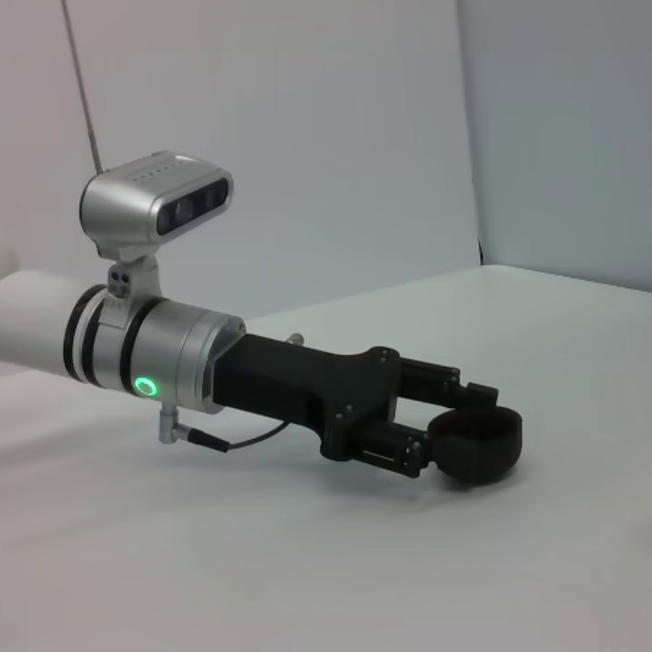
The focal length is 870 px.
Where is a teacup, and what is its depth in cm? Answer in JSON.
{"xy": [476, 442], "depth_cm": 44.8}
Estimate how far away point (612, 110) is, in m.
0.804
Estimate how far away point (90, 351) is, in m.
0.476
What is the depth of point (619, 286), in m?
0.846
